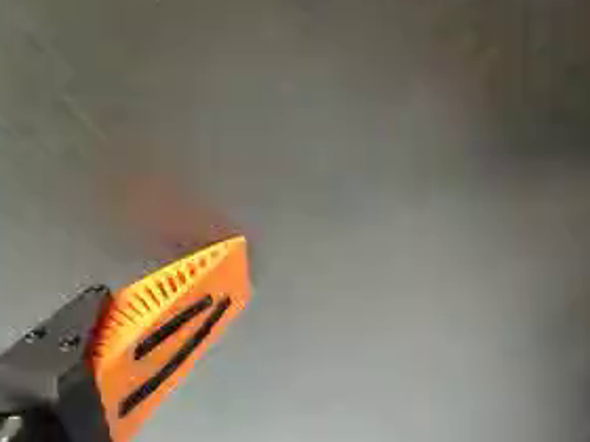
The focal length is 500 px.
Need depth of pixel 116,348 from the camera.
I'd say 5.6 inches.
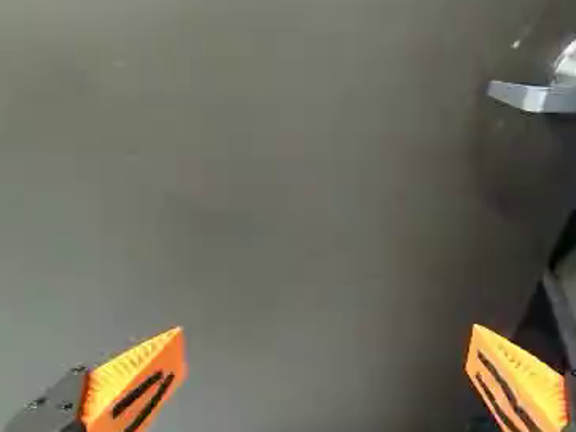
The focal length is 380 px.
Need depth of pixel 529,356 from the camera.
I'd say 5.5 inches.
